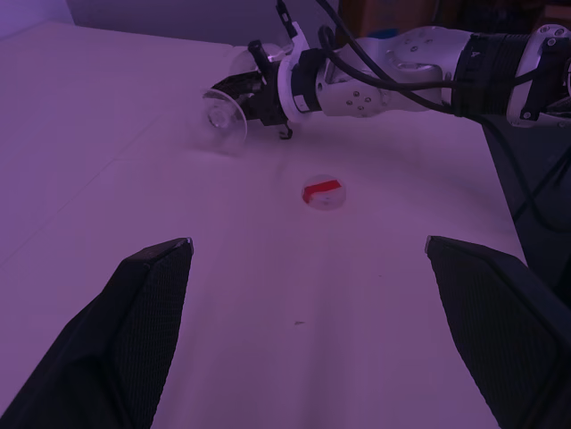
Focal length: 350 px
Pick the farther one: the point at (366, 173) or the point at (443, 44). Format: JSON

{"value": "point at (366, 173)"}

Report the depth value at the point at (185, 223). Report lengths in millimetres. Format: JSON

{"value_mm": 303}

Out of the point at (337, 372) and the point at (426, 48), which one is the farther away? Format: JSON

{"value": "point at (426, 48)"}

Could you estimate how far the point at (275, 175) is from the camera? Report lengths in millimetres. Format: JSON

{"value_mm": 359}

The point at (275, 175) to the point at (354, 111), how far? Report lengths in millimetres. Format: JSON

{"value_mm": 99}

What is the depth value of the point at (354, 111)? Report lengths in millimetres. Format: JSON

{"value_mm": 327}

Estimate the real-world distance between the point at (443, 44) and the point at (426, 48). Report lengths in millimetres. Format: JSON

{"value_mm": 13}

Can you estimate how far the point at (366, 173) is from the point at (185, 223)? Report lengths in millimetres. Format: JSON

{"value_mm": 185}

